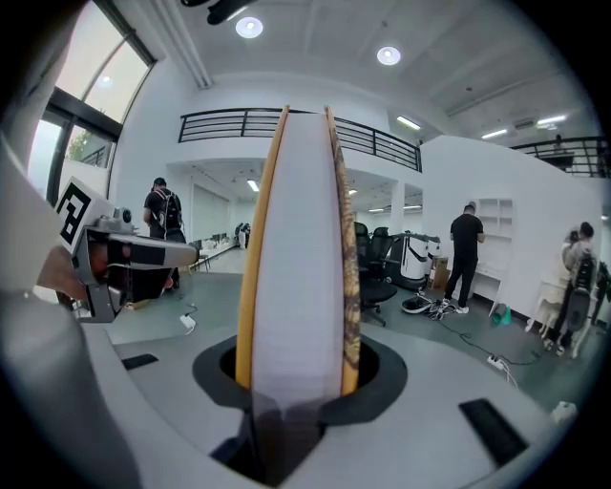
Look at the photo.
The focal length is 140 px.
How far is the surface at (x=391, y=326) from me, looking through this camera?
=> Maybe 134.7 cm.
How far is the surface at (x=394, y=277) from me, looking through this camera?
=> Maybe 255.5 cm.
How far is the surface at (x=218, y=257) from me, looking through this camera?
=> Maybe 522.5 cm.
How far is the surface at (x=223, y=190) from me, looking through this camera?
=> Maybe 534.2 cm.
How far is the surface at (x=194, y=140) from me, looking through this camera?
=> Maybe 208.9 cm.
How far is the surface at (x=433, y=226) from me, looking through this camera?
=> Maybe 272.1 cm.
